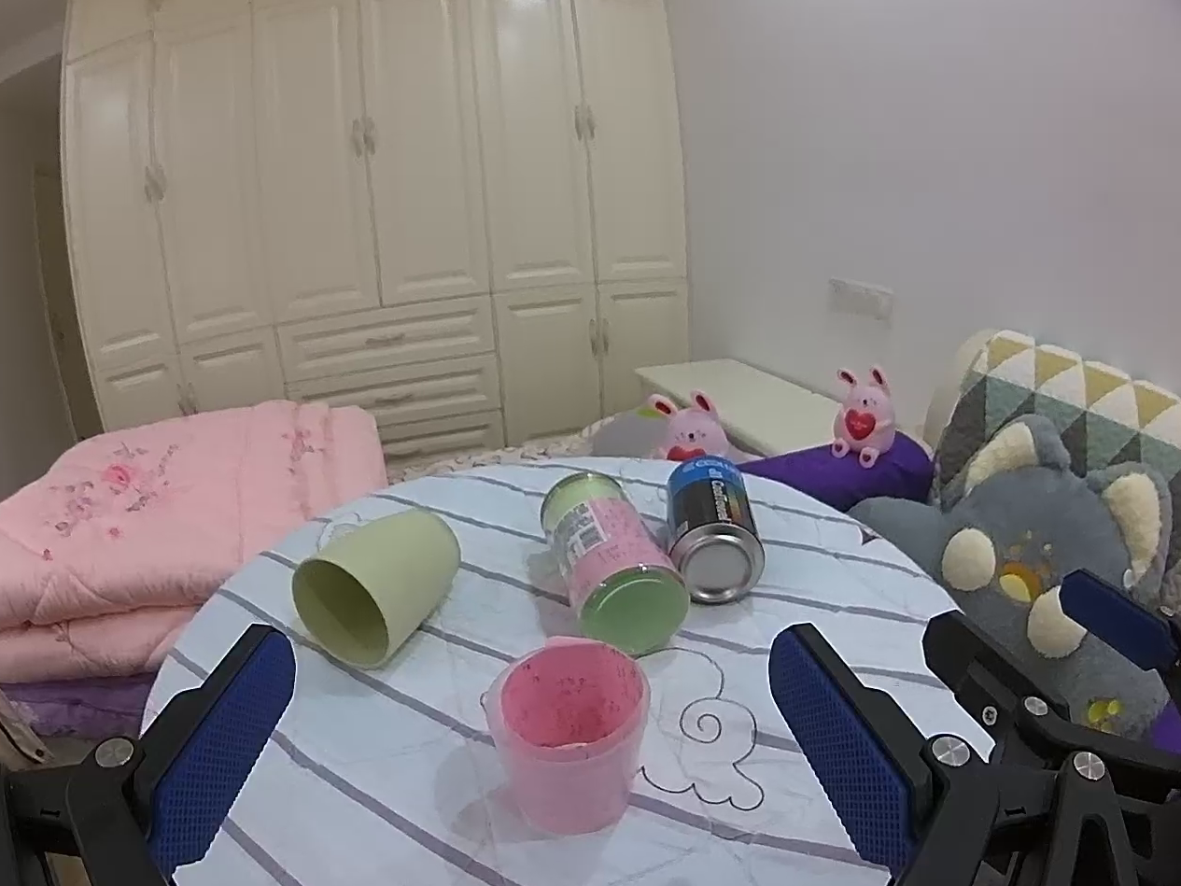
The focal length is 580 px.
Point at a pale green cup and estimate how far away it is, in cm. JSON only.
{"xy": [351, 605], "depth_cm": 37.2}
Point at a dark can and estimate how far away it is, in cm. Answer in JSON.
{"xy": [714, 546], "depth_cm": 34.5}
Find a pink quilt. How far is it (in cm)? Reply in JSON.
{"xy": [138, 520], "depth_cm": 85.8}
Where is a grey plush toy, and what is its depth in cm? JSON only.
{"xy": [1019, 520], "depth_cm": 57.5}
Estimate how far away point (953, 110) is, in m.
0.79
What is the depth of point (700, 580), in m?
0.35
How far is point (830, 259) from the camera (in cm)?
134.6
